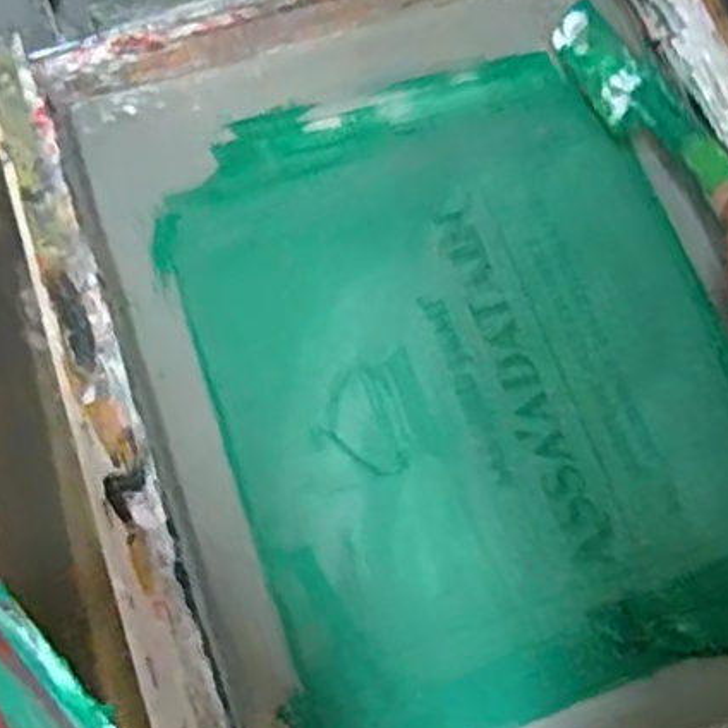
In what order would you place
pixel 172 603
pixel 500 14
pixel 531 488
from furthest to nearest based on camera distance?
pixel 500 14 → pixel 531 488 → pixel 172 603

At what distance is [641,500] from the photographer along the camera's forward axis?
476 mm

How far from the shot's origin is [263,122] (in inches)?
22.53

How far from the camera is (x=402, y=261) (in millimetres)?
533

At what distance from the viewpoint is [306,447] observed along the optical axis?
0.492 m

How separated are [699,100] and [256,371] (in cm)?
25.5

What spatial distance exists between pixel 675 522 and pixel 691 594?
3.4 cm

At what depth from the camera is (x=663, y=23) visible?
54.1 cm

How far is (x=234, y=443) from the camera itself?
1.610 feet

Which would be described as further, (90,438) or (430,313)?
(430,313)

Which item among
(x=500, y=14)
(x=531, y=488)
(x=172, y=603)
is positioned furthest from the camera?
(x=500, y=14)

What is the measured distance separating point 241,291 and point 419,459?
125 mm

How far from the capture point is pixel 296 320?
1.714 feet

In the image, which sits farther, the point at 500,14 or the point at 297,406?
the point at 500,14

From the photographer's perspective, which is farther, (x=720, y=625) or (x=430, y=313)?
(x=430, y=313)

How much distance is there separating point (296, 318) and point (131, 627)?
0.172 metres

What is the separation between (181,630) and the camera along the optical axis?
0.425 metres

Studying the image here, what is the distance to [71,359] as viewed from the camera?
0.476 m

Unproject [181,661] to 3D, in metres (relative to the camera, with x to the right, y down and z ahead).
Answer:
(-0.073, 0.119, 0.419)

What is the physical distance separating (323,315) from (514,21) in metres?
0.219

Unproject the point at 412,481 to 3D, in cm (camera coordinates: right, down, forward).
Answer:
(2.3, 5.4, 48.3)

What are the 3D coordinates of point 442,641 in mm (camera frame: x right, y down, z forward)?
(34, 121, 454)

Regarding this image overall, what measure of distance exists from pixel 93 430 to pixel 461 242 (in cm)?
20.1
